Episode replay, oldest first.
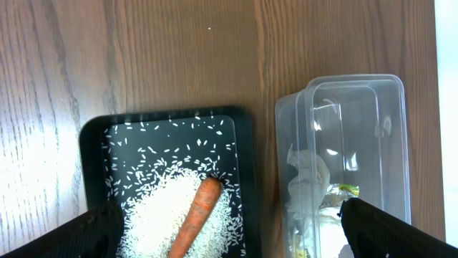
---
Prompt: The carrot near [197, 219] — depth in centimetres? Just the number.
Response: 28.4

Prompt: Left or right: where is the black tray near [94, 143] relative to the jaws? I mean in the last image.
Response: left

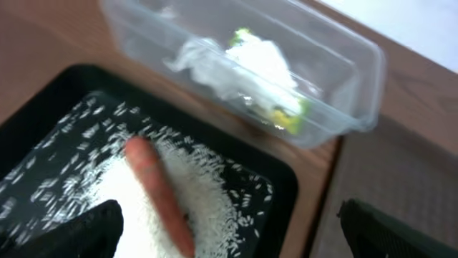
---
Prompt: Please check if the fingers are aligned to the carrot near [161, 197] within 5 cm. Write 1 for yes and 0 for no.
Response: 0

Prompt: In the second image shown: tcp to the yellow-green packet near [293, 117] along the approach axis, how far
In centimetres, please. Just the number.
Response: 17.3

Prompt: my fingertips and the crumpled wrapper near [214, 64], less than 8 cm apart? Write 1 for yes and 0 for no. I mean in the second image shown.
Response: 0

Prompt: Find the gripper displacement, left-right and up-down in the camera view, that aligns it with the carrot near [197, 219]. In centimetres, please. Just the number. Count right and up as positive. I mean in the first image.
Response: (-4.1, -15.2)

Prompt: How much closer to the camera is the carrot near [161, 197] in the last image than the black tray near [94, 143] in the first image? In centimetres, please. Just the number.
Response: 4.1

